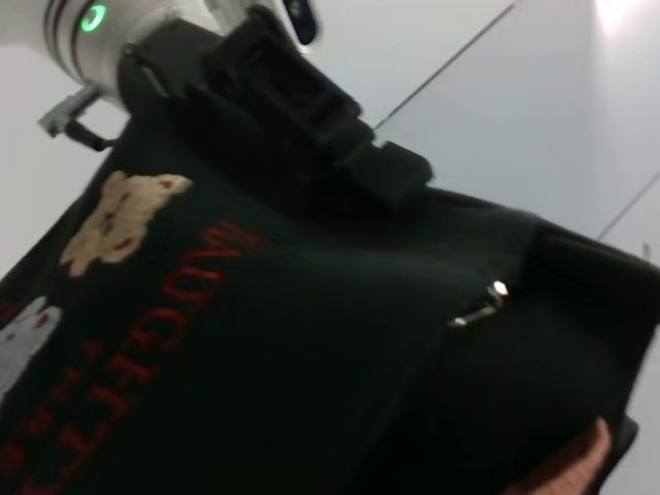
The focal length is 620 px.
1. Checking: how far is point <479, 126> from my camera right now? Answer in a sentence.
Point <479, 126> has a depth from the camera of 83.3 cm.
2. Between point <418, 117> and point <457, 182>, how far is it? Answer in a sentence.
As the crow flies, point <457, 182> to point <418, 117> is 12.7 cm.
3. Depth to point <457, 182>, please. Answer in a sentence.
The z-distance from the camera to point <457, 182> is 80.4 cm.
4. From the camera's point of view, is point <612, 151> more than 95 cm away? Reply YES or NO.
NO
